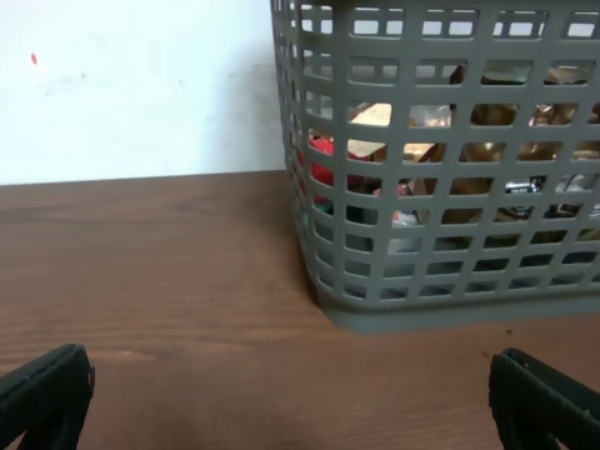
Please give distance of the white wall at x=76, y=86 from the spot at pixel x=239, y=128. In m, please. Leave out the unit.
0.217
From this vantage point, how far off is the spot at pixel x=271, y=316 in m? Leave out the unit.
0.350
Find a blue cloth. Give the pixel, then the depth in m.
no blue cloth in view
